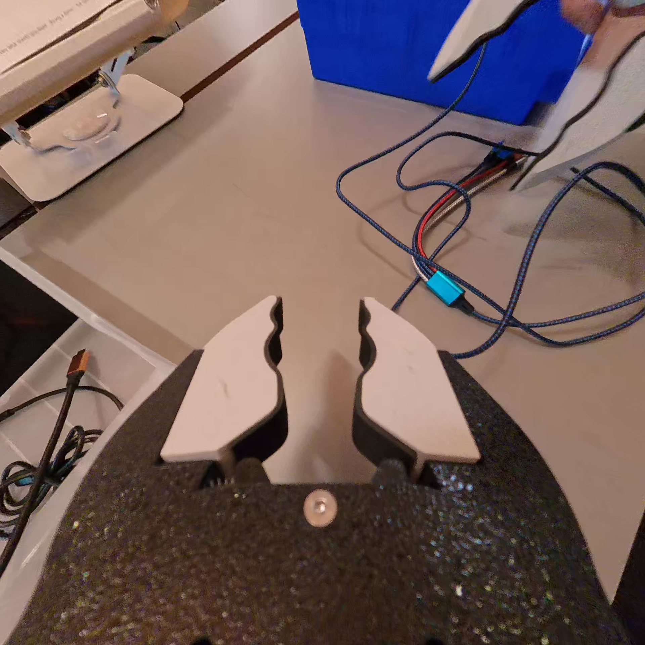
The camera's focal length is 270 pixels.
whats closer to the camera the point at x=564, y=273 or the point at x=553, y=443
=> The point at x=553, y=443
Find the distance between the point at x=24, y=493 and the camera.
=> ~19.0cm
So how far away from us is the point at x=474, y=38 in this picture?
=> ~15.8cm
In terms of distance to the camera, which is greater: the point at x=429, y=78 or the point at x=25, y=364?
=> The point at x=25, y=364
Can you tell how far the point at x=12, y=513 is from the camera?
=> ~17.9cm
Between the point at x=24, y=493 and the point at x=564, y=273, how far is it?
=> ~43.1cm
